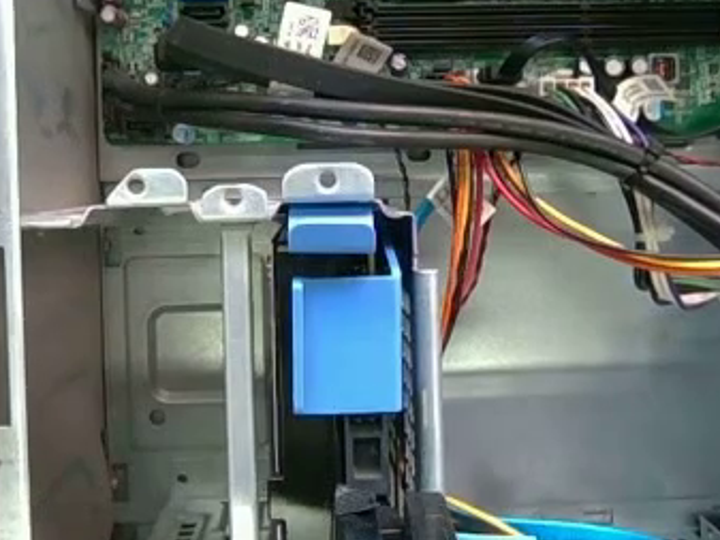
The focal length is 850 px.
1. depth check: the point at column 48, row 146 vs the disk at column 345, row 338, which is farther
point at column 48, row 146
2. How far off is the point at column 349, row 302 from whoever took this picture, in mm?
162
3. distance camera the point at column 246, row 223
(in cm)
16.2
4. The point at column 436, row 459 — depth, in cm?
17.7
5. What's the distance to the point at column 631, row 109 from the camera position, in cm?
28.9
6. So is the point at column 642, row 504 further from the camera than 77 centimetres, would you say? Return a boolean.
False
